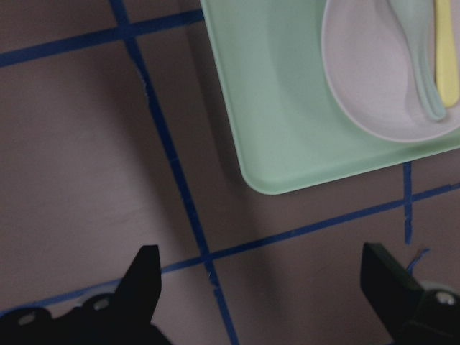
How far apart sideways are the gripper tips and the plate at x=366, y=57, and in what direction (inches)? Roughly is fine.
4 inches right

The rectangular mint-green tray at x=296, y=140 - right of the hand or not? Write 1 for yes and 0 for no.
1

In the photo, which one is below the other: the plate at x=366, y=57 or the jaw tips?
The jaw tips

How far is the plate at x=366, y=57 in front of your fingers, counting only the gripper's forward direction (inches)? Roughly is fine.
7 inches

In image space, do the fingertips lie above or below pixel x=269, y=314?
Above

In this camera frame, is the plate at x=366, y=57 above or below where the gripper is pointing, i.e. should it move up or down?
Up

